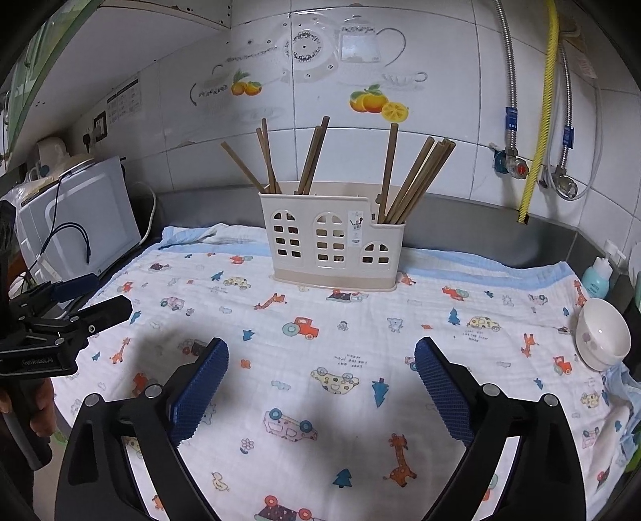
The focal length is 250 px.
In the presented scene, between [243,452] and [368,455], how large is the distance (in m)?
0.11

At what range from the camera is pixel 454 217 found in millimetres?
391

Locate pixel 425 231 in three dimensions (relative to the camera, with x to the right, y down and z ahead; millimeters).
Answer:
(193, -75, 419)

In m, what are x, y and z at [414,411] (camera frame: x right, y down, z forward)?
(0.093, 0.137, 0.202)

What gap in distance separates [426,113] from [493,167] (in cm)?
15.8

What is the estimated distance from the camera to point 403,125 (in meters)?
0.35

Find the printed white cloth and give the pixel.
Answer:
(361, 341)

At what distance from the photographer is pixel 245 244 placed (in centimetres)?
47.4

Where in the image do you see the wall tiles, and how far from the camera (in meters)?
[441,120], 0.323 meters

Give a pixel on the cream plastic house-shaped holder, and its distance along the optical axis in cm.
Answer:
(329, 245), 32.7 cm

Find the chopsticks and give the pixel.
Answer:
(417,180)

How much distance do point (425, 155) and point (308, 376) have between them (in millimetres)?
258

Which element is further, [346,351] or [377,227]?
[377,227]

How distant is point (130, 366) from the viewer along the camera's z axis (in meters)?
0.24

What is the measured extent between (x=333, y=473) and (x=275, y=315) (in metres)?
0.21

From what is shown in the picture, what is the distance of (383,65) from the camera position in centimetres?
29.0

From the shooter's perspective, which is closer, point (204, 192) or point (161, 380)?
point (161, 380)

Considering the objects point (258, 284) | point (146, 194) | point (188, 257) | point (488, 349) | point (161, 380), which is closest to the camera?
point (161, 380)

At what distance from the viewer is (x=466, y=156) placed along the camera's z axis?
345mm

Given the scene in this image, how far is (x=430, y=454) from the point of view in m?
0.16

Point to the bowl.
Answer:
(601, 335)

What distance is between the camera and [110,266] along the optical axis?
43.8 cm
